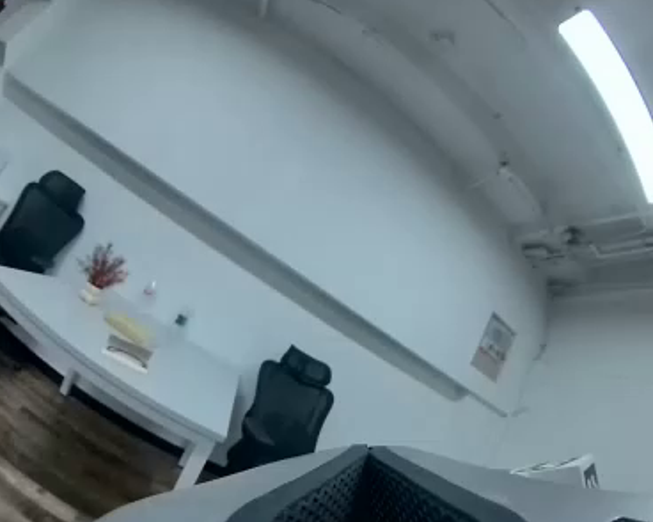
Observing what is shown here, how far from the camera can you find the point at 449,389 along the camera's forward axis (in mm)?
2012

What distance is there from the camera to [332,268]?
175.6 centimetres

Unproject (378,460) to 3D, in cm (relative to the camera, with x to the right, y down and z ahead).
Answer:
(1.8, 7.4, 8.2)

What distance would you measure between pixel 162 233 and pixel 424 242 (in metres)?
1.836

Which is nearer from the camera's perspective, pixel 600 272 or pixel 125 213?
pixel 125 213

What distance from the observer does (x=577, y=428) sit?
1.413m

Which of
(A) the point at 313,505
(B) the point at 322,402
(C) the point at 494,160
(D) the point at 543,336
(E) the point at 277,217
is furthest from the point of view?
(D) the point at 543,336

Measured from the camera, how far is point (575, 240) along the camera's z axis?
187.3 cm

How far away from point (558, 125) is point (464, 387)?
7.337 feet

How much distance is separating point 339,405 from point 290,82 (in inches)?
94.72

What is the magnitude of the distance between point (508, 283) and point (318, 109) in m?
2.239

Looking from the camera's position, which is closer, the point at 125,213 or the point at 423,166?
the point at 125,213

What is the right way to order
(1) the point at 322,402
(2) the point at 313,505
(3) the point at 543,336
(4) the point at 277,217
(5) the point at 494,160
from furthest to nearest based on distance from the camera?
(3) the point at 543,336 > (5) the point at 494,160 > (4) the point at 277,217 > (1) the point at 322,402 > (2) the point at 313,505

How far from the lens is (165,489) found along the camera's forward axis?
3.586ft

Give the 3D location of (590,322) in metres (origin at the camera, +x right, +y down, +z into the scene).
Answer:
(2.670, 0.501, 1.935)

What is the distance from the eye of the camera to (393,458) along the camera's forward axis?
0.081 m

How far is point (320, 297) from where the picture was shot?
1.851 metres

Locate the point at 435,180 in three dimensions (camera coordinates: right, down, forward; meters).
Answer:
(0.889, -0.700, 2.143)

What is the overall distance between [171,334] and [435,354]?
1.829 metres

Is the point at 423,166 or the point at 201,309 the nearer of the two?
the point at 201,309

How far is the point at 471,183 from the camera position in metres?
2.158

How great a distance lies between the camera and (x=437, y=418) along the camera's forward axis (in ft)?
6.308

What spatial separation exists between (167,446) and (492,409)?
2779 millimetres
